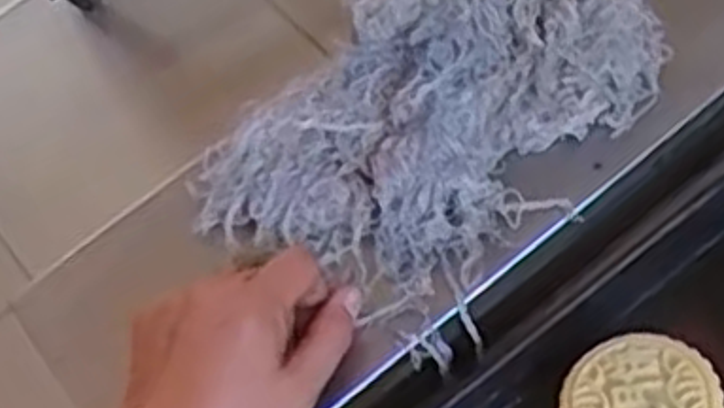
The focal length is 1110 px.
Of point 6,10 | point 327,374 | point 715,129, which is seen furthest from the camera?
point 6,10

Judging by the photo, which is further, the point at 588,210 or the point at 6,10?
the point at 6,10

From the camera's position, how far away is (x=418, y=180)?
53.8cm

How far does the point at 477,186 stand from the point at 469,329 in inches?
2.78

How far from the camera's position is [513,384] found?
0.511 m

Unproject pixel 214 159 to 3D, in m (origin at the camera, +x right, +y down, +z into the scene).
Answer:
(-0.076, -0.023, 0.592)

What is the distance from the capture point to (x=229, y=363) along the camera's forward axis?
489 millimetres

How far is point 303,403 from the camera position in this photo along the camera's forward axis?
0.504 metres

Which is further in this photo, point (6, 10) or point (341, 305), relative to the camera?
point (6, 10)

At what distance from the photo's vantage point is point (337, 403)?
514mm

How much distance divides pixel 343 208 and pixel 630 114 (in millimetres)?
154

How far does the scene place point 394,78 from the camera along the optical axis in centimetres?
56.4

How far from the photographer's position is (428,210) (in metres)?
0.538

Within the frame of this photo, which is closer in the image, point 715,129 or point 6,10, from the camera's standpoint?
point 715,129

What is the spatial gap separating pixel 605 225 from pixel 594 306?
0.060 meters

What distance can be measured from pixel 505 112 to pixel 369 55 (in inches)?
3.03

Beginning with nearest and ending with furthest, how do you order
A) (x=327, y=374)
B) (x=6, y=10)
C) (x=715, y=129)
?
(x=327, y=374) < (x=715, y=129) < (x=6, y=10)

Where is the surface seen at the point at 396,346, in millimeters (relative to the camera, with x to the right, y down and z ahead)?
(16, 67, 523)

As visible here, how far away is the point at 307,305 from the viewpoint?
0.525 m

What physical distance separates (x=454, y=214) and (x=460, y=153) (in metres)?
0.029

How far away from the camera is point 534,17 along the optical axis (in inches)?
21.81

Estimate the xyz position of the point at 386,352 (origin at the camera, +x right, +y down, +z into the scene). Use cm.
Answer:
(1.2, 7.0, 52.2)

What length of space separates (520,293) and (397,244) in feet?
0.233
